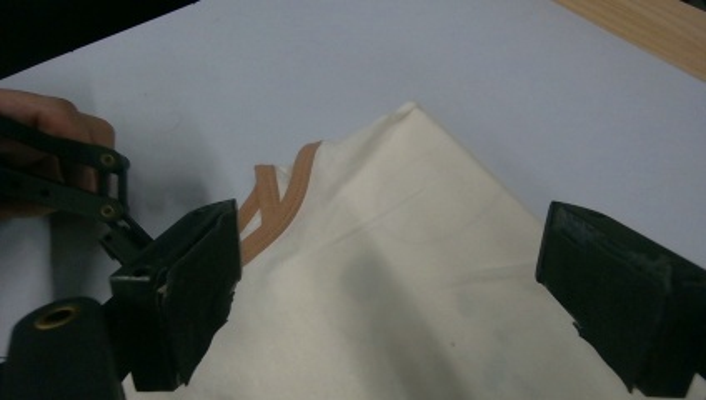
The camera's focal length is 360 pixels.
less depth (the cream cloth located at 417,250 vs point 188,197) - The cream cloth located at 417,250
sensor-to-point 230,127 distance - 25.9 cm
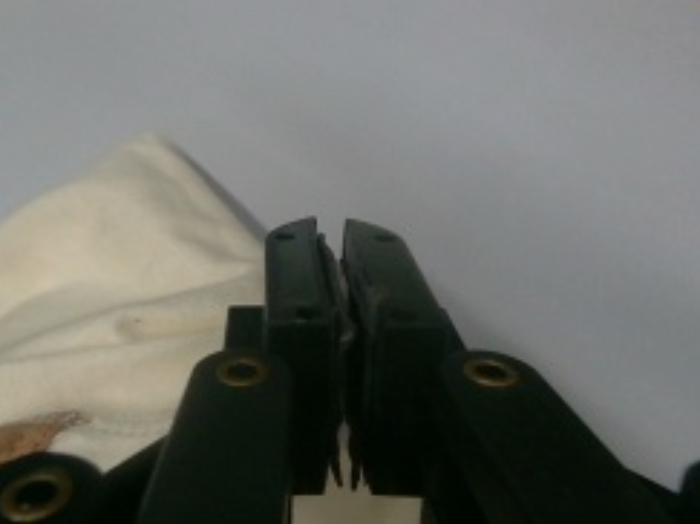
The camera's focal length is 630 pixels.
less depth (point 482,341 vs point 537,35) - Point 482,341
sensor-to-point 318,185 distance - 16.8 cm
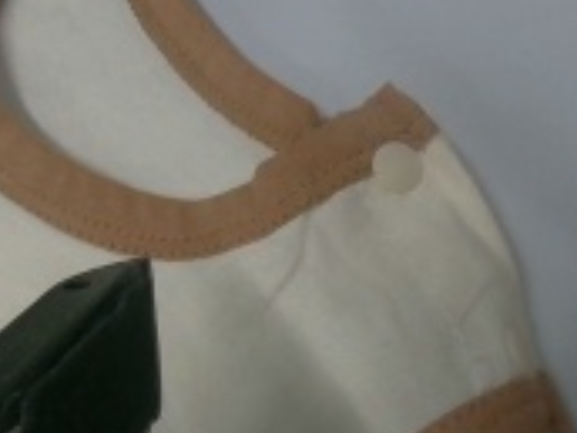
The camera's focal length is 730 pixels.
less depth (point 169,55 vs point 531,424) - Point 531,424
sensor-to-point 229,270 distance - 12.8 cm
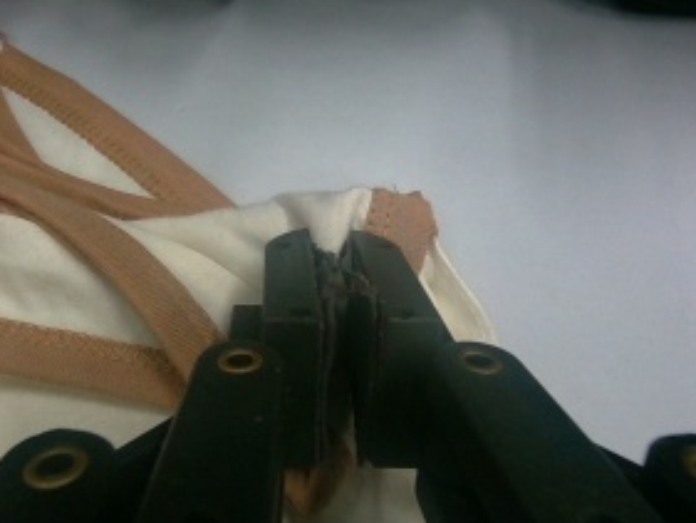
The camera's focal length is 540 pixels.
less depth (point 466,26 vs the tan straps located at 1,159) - The tan straps located at 1,159
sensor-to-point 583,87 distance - 15.1 cm
